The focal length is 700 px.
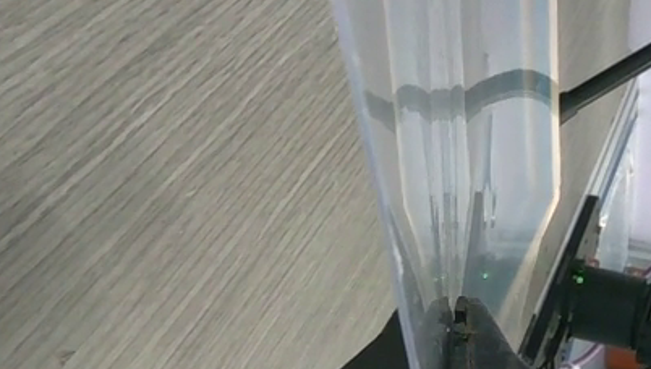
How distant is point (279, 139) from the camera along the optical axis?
205mm

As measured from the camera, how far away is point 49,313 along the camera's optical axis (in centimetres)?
15.1

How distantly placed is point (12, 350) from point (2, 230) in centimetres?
2.4

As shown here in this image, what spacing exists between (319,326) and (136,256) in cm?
8.9

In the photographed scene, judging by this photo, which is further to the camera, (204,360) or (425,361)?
(204,360)

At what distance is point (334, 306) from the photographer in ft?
0.811

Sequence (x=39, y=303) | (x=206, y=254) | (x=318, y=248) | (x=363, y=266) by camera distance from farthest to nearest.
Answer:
(x=363, y=266) > (x=318, y=248) > (x=206, y=254) > (x=39, y=303)

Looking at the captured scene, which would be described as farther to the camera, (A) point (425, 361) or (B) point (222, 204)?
(B) point (222, 204)

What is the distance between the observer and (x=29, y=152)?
0.468ft

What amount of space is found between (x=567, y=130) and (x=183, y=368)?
387 mm

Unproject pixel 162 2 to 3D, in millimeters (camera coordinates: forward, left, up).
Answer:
(163, 34, 39)

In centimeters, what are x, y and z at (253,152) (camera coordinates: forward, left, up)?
(19.7, 1.8, 0.8)

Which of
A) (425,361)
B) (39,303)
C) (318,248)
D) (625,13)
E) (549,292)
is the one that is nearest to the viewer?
(425,361)

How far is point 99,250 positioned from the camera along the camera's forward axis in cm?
15.9

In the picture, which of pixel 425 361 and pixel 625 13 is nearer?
pixel 425 361

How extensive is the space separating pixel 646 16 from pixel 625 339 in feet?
1.177

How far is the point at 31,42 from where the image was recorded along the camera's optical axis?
5.50 inches

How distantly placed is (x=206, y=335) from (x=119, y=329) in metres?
0.030

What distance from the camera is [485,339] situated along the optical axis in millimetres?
106

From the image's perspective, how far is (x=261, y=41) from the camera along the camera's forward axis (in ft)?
0.631

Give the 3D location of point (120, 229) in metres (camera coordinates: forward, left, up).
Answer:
(0.163, 0.043, -0.010)

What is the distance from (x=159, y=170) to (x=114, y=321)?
3.5 cm

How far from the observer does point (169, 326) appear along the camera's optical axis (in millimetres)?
180
